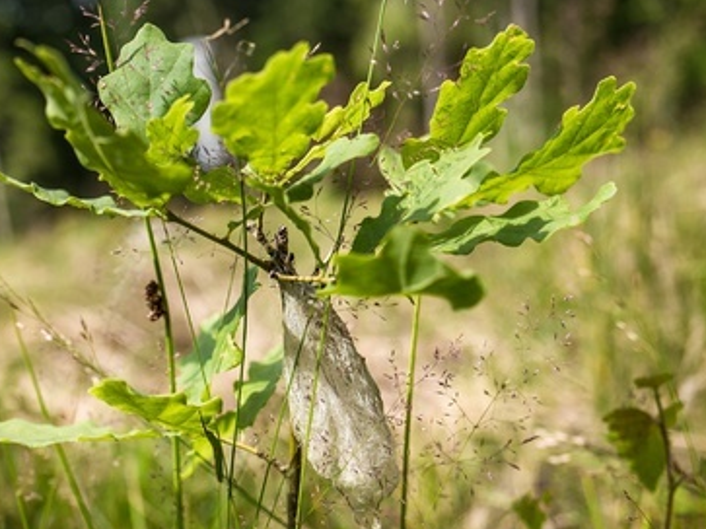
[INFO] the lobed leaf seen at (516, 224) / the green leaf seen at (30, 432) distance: 21 cm
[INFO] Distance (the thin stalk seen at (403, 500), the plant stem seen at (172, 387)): 11 cm
